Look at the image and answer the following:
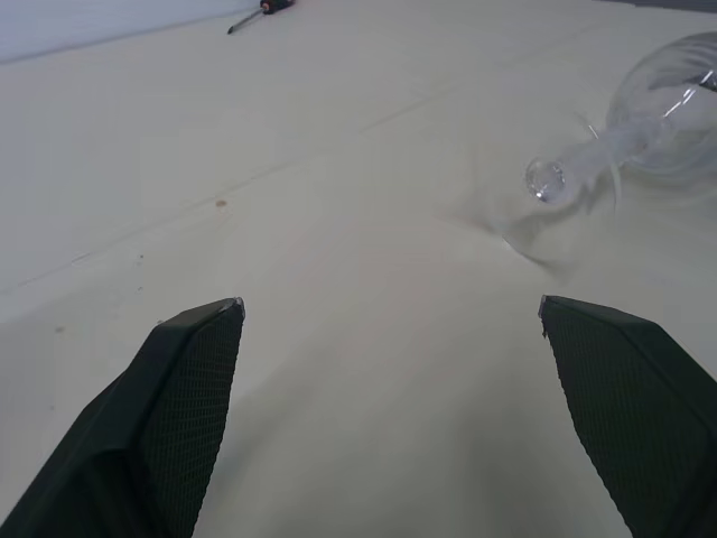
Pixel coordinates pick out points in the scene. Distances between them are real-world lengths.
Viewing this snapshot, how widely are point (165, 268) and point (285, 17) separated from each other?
48.4 centimetres

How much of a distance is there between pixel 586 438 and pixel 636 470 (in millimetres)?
14

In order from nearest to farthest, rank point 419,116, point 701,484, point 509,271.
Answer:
point 701,484
point 509,271
point 419,116

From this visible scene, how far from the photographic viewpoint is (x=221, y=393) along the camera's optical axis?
8.5 centimetres

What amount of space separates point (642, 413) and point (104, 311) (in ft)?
0.67

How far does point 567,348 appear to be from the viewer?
0.299ft

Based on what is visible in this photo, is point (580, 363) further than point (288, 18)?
No

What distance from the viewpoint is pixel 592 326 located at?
0.08 meters

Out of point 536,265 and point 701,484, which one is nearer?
point 701,484

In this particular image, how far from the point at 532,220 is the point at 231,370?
190 millimetres

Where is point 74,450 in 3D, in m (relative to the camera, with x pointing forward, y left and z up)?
(0.057, 0.037, -0.023)

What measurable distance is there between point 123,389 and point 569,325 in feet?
0.27

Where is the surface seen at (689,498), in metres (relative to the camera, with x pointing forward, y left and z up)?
(0.059, -0.045, -0.031)

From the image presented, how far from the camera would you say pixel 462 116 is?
1.075 feet

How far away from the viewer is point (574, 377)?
0.09 meters

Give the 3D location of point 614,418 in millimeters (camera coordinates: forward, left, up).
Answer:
(74, -44, -25)

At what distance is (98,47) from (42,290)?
434mm

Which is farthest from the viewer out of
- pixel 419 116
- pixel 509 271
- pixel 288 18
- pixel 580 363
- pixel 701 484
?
pixel 288 18

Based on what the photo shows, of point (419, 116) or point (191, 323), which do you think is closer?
point (191, 323)

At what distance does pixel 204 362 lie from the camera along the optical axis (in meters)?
0.08

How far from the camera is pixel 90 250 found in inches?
8.96

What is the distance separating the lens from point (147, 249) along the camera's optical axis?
0.745ft

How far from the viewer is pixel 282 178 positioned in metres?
0.27
